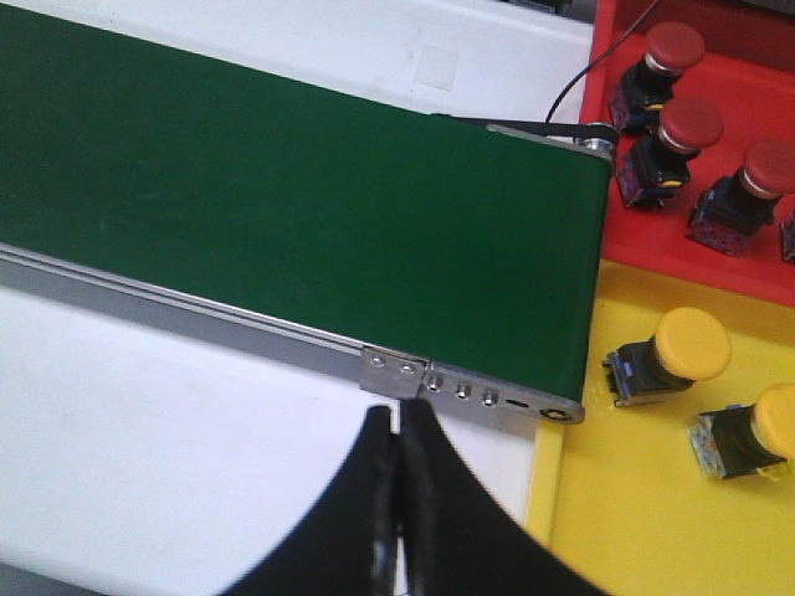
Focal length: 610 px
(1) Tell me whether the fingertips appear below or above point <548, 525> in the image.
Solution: above
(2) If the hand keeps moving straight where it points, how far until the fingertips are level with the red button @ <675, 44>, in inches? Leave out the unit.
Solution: 12.9
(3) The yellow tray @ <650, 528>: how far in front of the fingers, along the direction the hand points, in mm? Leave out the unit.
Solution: 174
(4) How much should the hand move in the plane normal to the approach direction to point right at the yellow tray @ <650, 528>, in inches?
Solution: 5.4 to the right, then 6.9 down
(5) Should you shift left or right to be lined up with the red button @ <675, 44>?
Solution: right
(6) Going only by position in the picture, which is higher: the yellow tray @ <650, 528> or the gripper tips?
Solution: the gripper tips
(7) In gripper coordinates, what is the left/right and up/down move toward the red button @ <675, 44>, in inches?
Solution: 6.9 to the right, then 3.0 up
